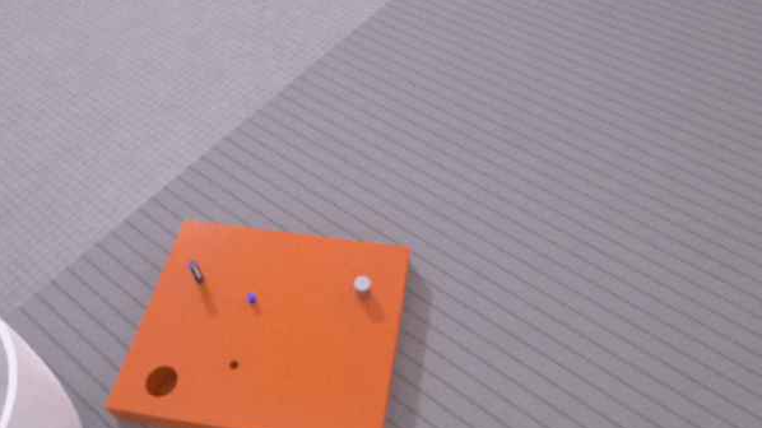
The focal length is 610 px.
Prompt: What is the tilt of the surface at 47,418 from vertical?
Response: 3°

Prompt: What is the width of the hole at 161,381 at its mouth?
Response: 0.019m

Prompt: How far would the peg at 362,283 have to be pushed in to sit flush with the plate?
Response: 0.013m

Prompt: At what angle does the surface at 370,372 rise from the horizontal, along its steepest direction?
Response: 0°

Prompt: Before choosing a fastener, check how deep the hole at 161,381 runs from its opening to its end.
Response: 0.018m

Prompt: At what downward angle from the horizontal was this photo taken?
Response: 54°

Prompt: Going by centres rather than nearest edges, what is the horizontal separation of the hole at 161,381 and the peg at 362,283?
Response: 0.129m

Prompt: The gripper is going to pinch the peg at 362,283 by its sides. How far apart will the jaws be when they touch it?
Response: 0.010m

